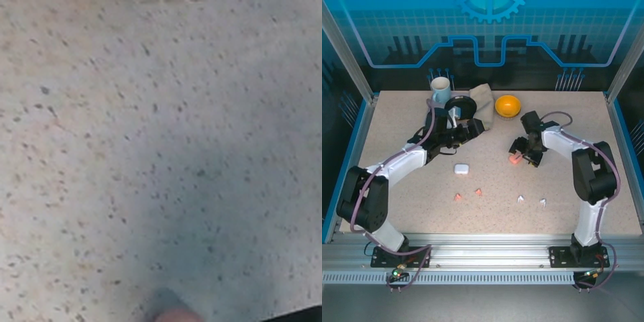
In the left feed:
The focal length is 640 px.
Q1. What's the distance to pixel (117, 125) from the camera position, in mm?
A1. Estimated at 333 millimeters.

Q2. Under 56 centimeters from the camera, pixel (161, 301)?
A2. Yep

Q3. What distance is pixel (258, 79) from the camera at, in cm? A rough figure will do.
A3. Close to 44 centimeters.

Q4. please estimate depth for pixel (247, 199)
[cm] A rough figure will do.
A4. Around 40 centimeters.

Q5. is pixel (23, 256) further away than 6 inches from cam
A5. Yep

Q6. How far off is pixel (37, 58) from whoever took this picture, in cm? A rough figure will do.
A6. Estimated at 31 centimeters.

